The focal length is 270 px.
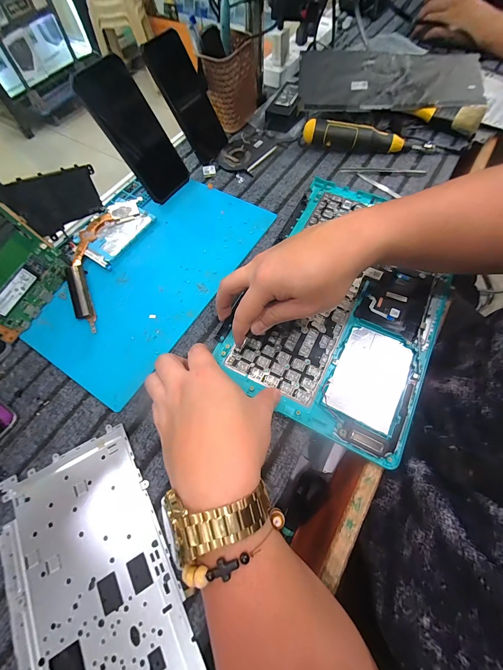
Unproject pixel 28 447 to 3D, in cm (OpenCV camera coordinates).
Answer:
(-23.9, 12.1, 29.4)

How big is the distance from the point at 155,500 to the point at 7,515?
143 mm

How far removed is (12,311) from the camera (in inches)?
13.13

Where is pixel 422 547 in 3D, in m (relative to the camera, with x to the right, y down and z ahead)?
(0.136, 0.170, 0.218)

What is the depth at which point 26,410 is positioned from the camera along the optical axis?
309 mm

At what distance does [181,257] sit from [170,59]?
301 millimetres

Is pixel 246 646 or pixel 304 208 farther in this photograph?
pixel 304 208

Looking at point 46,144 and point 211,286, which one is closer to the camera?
point 211,286

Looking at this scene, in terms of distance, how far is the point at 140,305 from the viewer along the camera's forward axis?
359 millimetres

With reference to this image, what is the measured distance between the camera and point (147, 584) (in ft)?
0.786

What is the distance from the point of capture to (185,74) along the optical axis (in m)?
0.428

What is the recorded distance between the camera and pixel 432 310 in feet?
1.109

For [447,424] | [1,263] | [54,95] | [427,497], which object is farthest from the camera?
[54,95]

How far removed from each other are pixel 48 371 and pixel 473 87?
2.620 feet

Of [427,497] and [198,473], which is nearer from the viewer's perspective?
[198,473]

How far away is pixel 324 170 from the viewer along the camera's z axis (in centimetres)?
45.8

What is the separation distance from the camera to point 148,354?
33.1 cm

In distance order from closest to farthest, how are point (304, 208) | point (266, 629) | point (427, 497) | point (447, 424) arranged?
point (266, 629), point (427, 497), point (447, 424), point (304, 208)

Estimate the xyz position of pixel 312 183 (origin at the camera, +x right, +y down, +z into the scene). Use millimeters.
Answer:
(99, -244, 440)

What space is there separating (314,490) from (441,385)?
227 millimetres

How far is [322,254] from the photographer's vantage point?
23.8 centimetres

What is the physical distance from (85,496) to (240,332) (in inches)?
8.74

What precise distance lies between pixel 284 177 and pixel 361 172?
0.412ft
